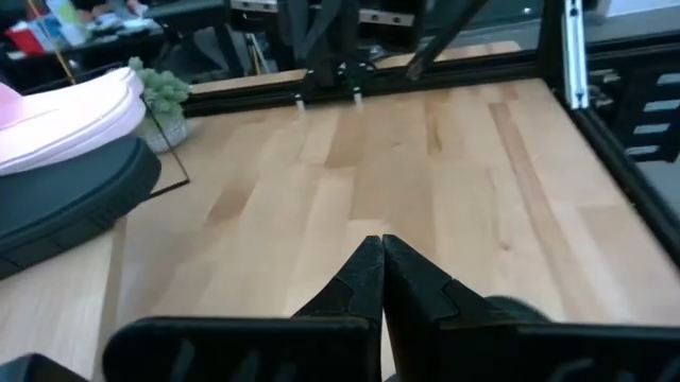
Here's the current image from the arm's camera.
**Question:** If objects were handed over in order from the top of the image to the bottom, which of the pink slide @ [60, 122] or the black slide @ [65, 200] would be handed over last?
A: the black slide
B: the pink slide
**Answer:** A

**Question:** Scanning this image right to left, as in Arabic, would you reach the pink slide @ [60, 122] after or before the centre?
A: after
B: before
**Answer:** A

